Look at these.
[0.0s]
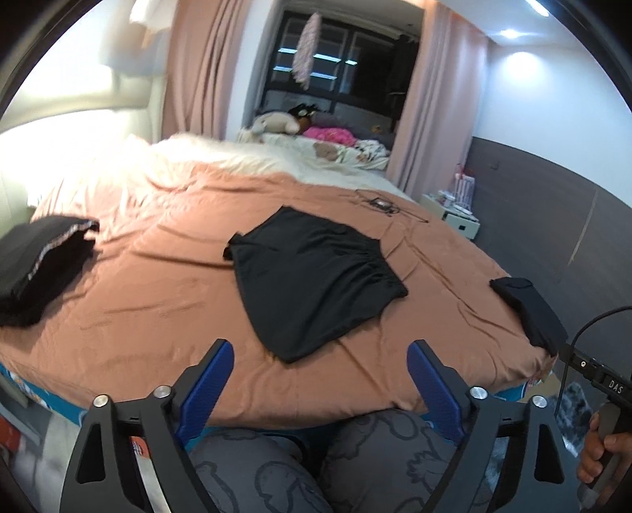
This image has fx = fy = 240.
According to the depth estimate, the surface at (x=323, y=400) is 0.27m from the camera.
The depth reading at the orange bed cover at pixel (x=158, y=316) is 0.32m.
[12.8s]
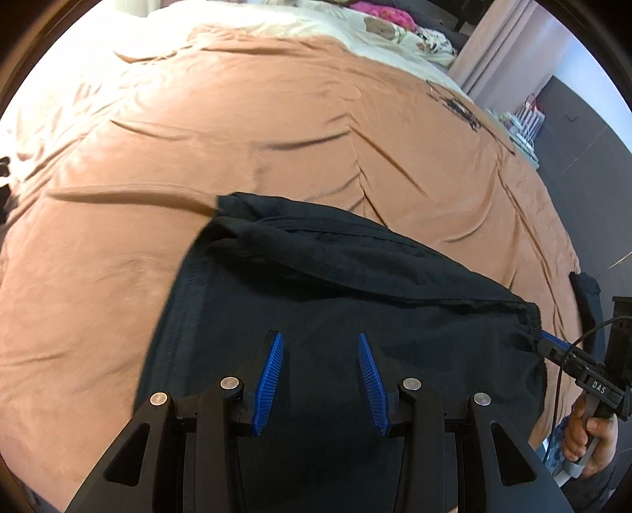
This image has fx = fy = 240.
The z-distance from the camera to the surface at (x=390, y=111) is 0.34m.
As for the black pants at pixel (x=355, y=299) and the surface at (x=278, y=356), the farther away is the black pants at pixel (x=355, y=299).
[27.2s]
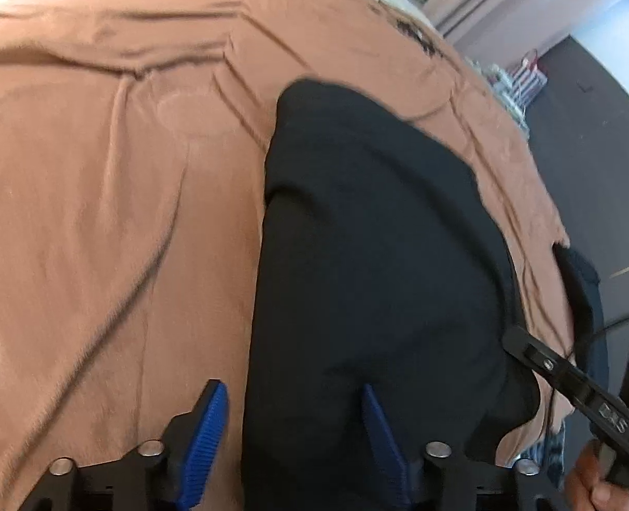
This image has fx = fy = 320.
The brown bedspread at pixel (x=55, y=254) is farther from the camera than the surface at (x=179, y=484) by 0.05m.
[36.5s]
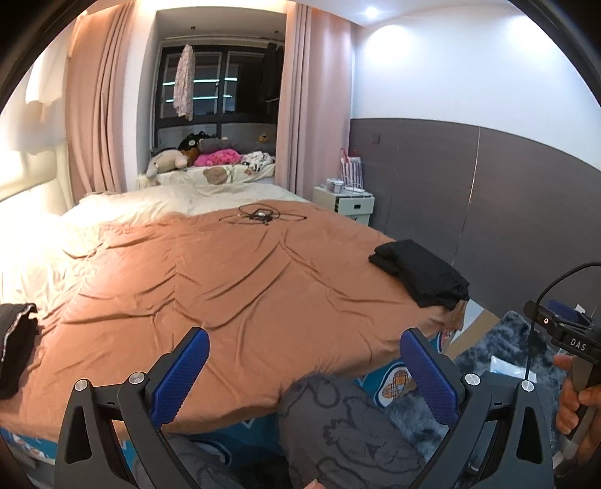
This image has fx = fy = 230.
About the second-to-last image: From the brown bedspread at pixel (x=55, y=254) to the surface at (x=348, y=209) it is 0.13m.
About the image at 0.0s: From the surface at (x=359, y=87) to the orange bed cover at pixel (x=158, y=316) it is 2.71m.
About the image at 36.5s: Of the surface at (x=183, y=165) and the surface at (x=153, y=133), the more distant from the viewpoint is the surface at (x=153, y=133).
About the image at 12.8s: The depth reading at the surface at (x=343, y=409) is 0.14m.
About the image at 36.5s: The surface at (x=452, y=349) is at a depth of 0.89m.
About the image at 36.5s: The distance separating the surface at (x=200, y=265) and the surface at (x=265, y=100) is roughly 2.04m.
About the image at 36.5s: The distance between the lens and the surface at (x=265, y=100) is 1.91m.
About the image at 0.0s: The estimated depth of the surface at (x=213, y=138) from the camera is 1.38m.
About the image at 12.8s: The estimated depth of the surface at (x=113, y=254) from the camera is 0.14m.
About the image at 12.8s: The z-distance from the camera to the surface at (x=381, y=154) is 0.28m.
